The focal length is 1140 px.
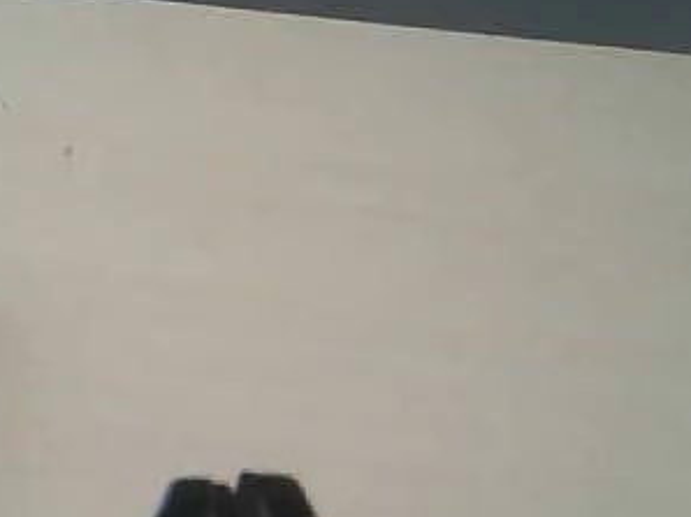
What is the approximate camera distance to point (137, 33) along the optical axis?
0.601m

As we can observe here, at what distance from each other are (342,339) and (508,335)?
2.61 inches

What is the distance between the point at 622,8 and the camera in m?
0.964

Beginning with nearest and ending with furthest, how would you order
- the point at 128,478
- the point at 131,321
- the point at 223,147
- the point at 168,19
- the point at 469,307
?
the point at 128,478, the point at 131,321, the point at 469,307, the point at 223,147, the point at 168,19

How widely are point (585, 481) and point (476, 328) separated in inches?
3.10

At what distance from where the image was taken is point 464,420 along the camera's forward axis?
402 mm

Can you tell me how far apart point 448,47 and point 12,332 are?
1.103 feet

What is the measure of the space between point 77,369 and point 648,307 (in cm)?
23.1

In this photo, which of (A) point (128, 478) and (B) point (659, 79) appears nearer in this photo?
(A) point (128, 478)

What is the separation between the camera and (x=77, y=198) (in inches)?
18.51

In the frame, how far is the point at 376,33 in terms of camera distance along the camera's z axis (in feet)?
2.118

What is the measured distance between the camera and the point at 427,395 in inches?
16.08

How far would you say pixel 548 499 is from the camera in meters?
0.379

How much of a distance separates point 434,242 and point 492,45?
0.206 meters

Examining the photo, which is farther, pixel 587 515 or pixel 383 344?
pixel 383 344

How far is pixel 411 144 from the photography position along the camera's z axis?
55.2 centimetres

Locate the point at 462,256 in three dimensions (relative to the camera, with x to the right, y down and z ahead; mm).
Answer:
(48, -1, 482)

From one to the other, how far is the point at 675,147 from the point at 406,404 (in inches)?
10.22

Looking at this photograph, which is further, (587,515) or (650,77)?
(650,77)

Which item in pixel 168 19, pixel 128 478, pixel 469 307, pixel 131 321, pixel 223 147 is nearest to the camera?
pixel 128 478

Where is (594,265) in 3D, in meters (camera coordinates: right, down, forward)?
(0.104, 0.003, 0.494)

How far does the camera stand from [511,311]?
0.457 meters

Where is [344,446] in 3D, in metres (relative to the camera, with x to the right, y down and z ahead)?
(-0.001, 0.062, 0.381)
